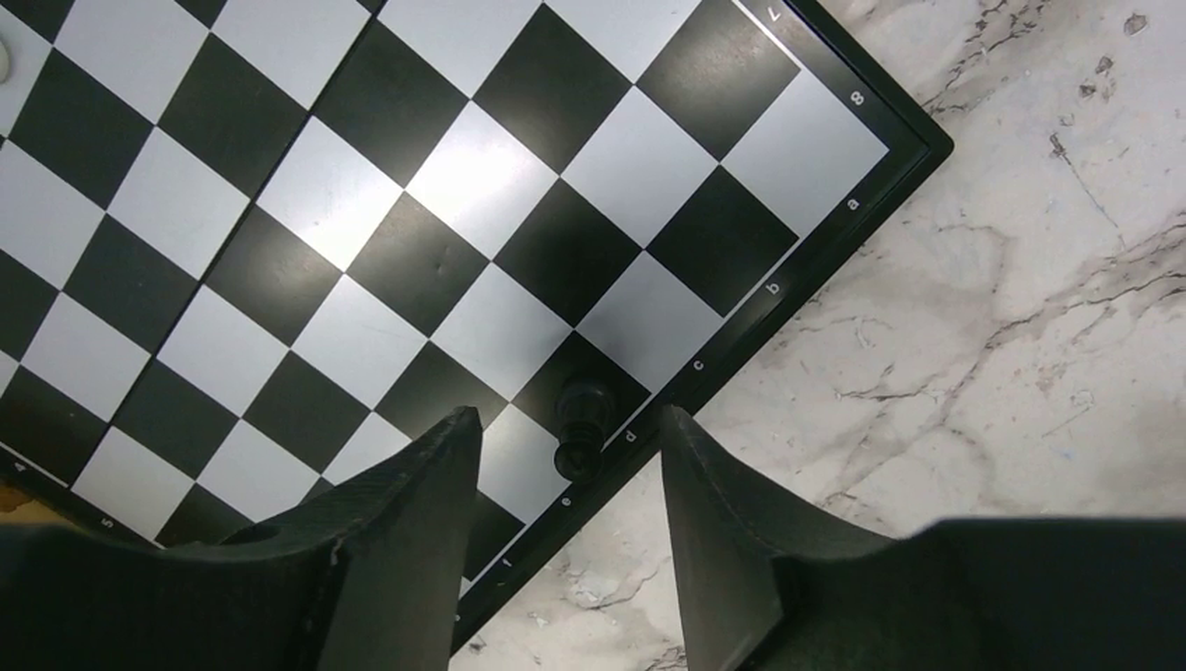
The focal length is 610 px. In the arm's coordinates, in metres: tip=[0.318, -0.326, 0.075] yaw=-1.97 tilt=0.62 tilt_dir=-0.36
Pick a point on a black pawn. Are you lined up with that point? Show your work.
Black pawn: at (586, 397)
Going straight down, the gripper lands at: (577, 374)
Gap right in the picture ≈ 0.003 m
Gap up in the picture ≈ -0.005 m
Picture right, in the arm's axes = (cos(yaw), sin(yaw)) = (cos(-1.97), sin(-1.97)) = (-0.389, -0.921)
Picture up, in the arm's axes = (-sin(yaw), cos(yaw)) = (0.921, -0.389)
Move = gap right * picture right + gap up * picture up = 0.003 * (-0.389, -0.921) + (-0.005) * (0.921, -0.389) = (-0.006, -0.001) m
Target = tip + move = (0.318, -0.326) + (-0.006, -0.001) = (0.312, -0.327) m
Distance to move = sqrt((-0.006)^2 + (-0.001)^2) = 0.006 m
Lined up (within 0.02 m)? 0.006 < 0.02, so yes
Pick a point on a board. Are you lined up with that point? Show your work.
Board: at (372, 213)
Going straight down, the gripper lands at: (577, 374)
Gap right in the picture ≈ -0.058 m
Gap up in the picture ≈ 0.048 m
Picture right, in the arm's axes = (cos(yaw), sin(yaw)) = (cos(-1.97), sin(-1.97)) = (-0.389, -0.921)
Picture up, in the arm's axes = (-sin(yaw), cos(yaw)) = (0.921, -0.389)
Move = gap right * picture right + gap up * picture up = -0.058 * (-0.389, -0.921) + 0.048 * (0.921, -0.389) = (0.067, 0.035) m
Target = tip + move = (0.318, -0.326) + (0.067, 0.035) = (0.385, -0.291) m
Distance to move = sqrt(0.067^2 + 0.035^2) = 0.076 m
Lined up (within 0.02 m)? 0.076 >= 0.02, so no
